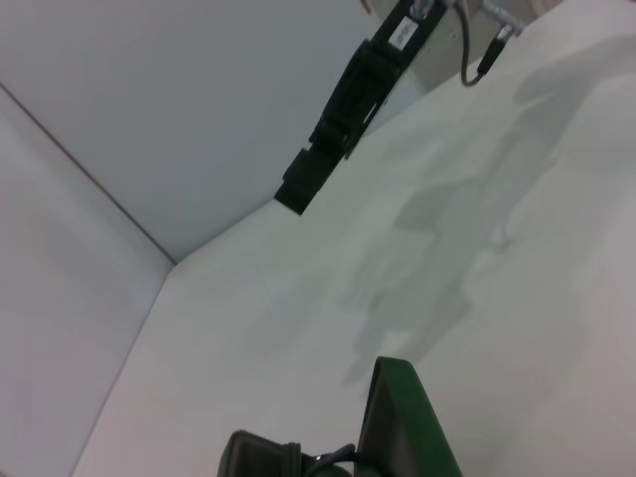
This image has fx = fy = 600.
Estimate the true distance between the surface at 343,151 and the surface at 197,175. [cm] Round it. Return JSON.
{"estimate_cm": 48}

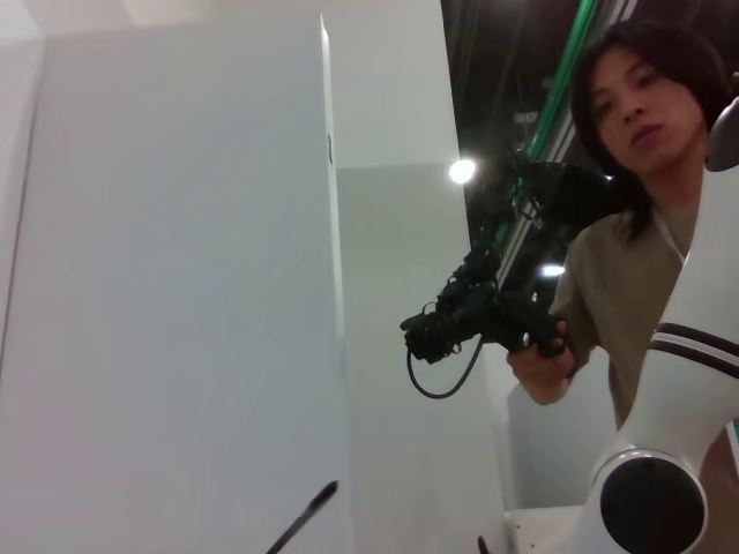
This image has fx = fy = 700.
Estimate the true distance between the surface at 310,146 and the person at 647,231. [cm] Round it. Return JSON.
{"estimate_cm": 53}

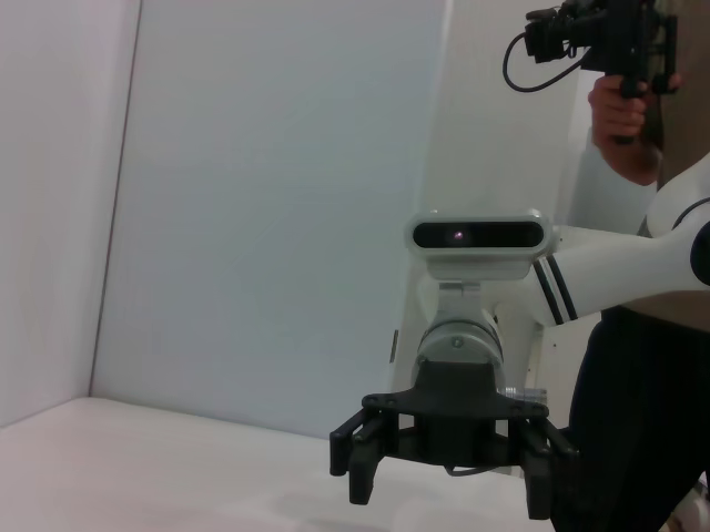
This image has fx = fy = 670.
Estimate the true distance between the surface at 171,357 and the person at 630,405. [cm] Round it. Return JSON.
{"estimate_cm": 69}

